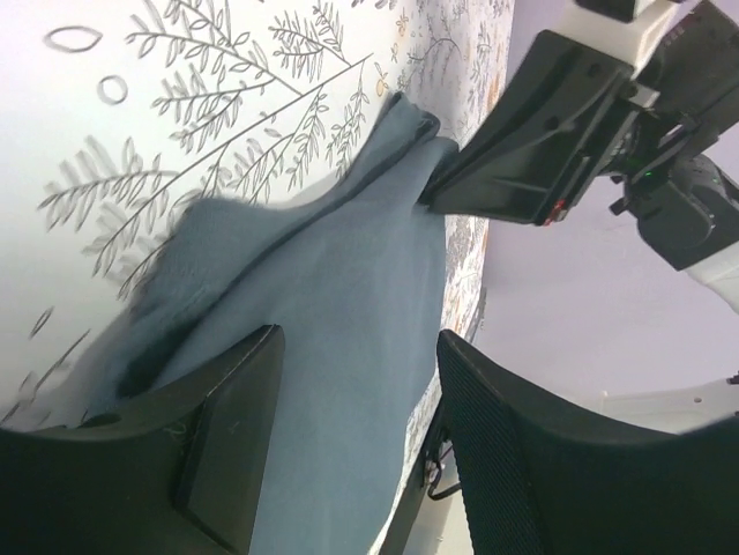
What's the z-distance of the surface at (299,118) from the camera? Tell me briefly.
Maybe 0.165 metres.

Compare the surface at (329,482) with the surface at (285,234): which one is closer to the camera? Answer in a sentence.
That would be the surface at (285,234).

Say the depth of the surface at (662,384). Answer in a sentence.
The camera is 0.786 metres from the surface at (662,384).

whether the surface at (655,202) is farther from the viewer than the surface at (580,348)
Nope.

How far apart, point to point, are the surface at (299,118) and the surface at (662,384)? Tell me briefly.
approx 0.865 metres

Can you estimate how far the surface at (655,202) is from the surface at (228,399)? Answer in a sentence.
It's about 0.330 metres.

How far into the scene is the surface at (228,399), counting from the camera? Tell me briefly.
About 0.092 metres from the camera.

